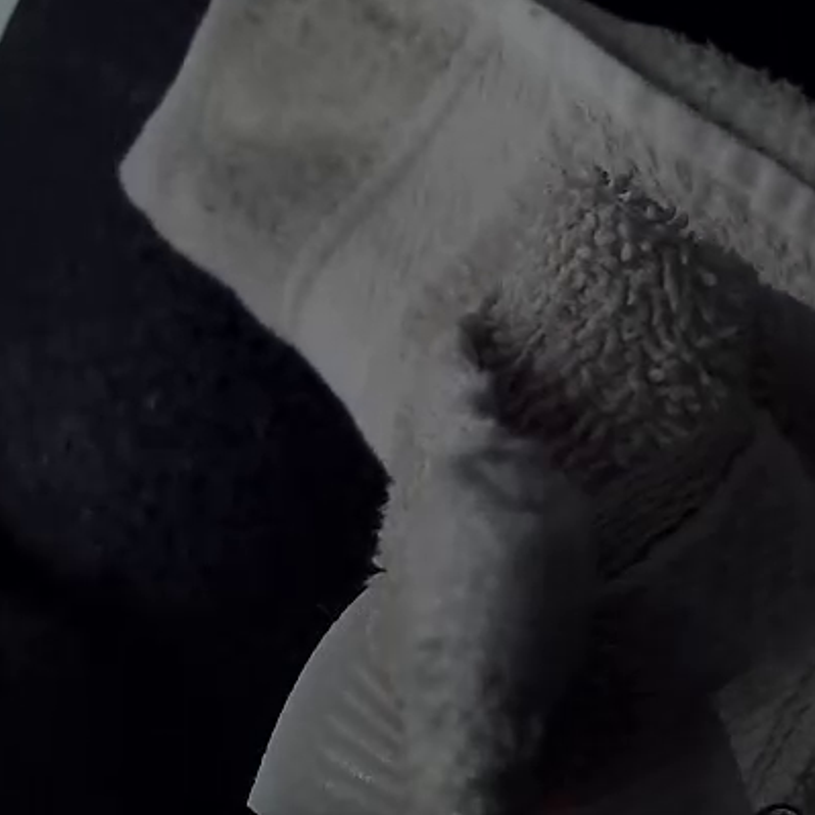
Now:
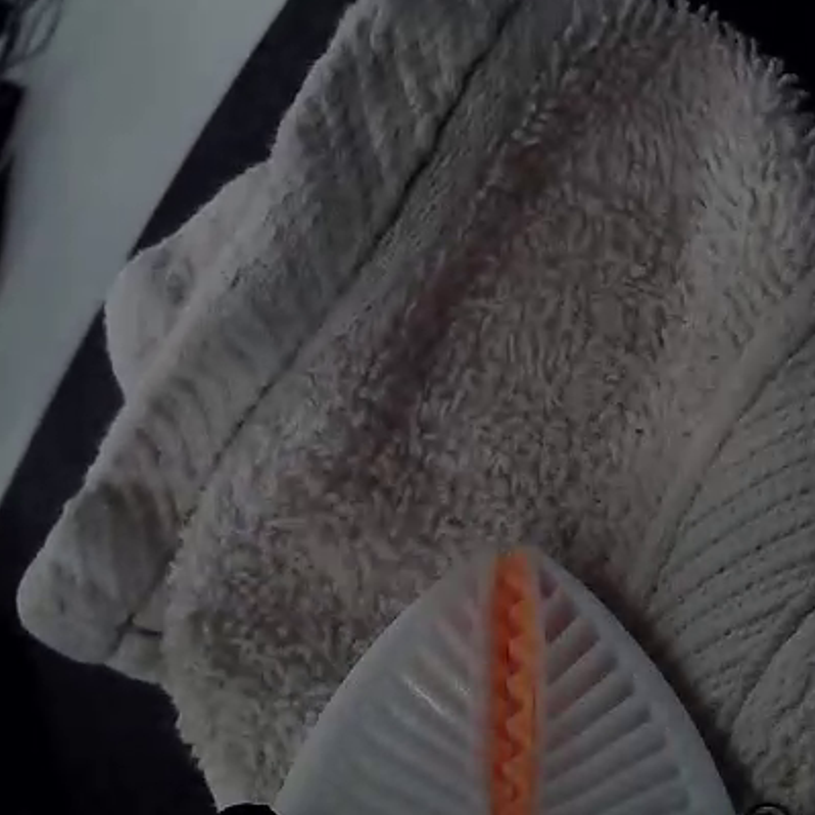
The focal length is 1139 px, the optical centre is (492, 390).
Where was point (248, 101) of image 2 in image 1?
out of view
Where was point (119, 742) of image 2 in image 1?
[26, 459]
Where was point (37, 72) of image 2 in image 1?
out of view
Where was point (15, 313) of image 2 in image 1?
out of view
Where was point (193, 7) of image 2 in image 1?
out of view
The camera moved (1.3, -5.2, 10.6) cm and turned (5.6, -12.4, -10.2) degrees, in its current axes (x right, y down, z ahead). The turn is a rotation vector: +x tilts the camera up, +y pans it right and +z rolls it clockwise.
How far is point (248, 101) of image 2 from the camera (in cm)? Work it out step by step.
Match in image 1: out of view, so can't triangulate
Depth by eye ≈ 32.7 cm
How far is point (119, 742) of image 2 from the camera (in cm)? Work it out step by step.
Match in image 1: (26, 459)
Lens distortion: too large to triangulate
Depth by eye ≈ 25.5 cm
